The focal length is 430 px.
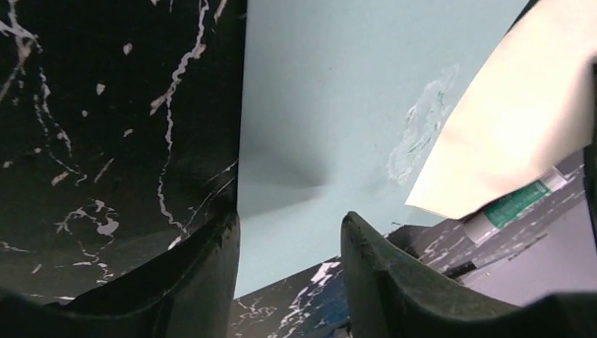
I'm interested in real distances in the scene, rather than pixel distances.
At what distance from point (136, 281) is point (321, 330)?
1.314 ft

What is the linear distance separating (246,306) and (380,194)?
11.0 centimetres

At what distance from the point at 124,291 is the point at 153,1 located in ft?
0.17

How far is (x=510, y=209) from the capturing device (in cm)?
32.1

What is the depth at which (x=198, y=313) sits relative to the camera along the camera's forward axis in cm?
8.6

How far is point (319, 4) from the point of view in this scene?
0.297 ft

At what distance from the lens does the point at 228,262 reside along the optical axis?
0.405 feet

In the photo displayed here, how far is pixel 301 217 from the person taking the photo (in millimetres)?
177

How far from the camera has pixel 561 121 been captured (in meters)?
0.16

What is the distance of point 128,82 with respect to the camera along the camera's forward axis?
0.278 ft

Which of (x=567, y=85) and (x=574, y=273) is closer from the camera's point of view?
(x=567, y=85)

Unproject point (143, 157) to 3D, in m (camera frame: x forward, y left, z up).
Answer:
(0.105, 0.038, 0.003)

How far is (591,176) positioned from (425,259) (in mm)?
246

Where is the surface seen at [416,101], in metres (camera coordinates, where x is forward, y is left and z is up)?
(0.142, -0.039, 0.022)

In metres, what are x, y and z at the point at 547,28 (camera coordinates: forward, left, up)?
(0.133, -0.079, 0.044)

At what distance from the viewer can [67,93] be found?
0.08m

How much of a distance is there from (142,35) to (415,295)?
0.07 metres

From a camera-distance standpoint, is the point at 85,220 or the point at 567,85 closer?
the point at 85,220

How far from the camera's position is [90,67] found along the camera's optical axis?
78 millimetres

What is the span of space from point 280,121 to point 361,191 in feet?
0.25

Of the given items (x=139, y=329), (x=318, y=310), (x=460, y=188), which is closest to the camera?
(x=139, y=329)

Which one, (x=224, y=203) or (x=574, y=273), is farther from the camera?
(x=574, y=273)

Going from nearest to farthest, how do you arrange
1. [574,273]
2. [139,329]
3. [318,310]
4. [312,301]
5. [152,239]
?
[139,329] < [152,239] < [312,301] < [318,310] < [574,273]
